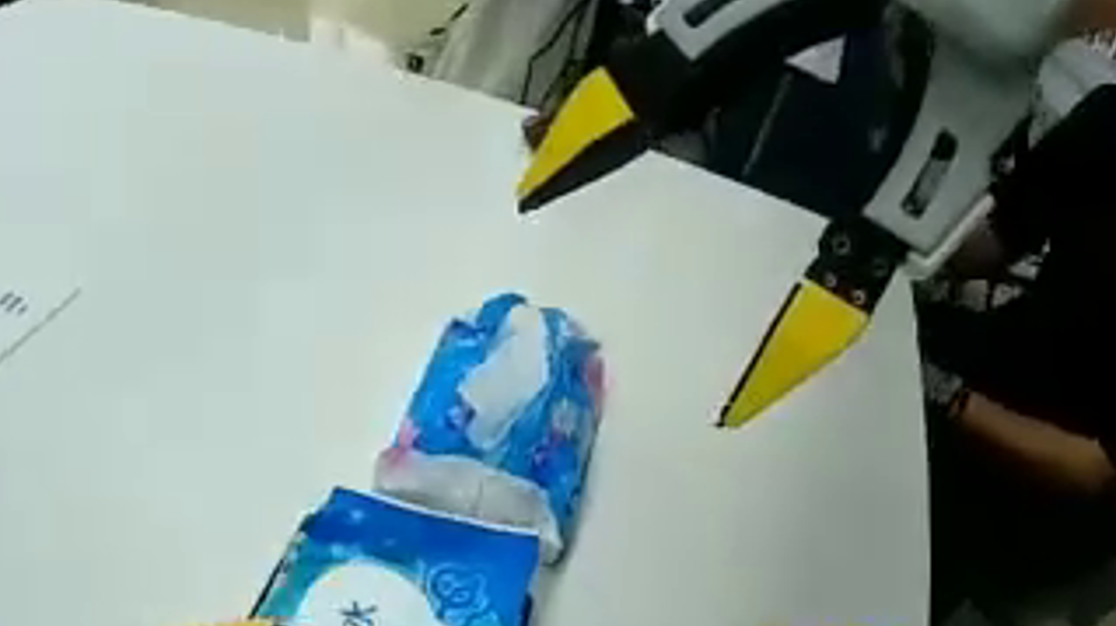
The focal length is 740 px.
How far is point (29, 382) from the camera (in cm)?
36.7
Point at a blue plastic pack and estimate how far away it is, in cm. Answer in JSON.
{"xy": [502, 417], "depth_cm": 34.5}
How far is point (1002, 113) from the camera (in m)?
0.162
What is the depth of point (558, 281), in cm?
53.1
